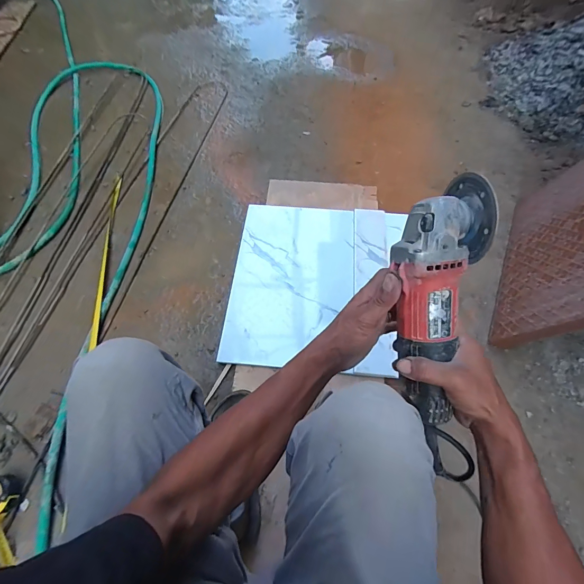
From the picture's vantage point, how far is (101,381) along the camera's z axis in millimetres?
329

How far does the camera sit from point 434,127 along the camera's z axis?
1253 mm

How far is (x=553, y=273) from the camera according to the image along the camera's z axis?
745mm

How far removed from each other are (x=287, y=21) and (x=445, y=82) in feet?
2.878

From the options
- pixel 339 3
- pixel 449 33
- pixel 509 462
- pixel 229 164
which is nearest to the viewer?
pixel 509 462

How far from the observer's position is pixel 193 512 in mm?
307

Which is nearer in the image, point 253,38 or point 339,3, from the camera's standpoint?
point 253,38

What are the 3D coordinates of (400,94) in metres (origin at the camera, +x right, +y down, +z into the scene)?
(0.443, -0.806, 1.362)

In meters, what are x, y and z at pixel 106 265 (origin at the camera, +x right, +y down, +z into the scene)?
(-0.520, -0.073, 0.934)

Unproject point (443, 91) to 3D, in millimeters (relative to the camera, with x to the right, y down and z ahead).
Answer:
(615, -815, 1359)

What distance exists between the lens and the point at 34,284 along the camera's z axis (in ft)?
2.962

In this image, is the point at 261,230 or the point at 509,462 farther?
the point at 261,230

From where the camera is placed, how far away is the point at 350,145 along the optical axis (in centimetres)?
119.6

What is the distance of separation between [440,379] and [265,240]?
0.702 m

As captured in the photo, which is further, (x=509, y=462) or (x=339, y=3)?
(x=339, y=3)

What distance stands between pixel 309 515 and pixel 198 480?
0.352 feet

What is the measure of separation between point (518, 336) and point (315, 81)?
127.7cm

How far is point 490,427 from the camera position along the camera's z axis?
33.2cm

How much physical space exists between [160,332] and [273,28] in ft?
5.293

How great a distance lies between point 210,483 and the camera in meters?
0.319

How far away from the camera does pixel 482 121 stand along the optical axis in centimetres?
125.4

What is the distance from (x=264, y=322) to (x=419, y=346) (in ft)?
1.677

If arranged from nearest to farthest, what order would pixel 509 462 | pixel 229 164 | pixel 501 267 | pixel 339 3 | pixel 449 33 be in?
pixel 509 462 → pixel 501 267 → pixel 229 164 → pixel 449 33 → pixel 339 3
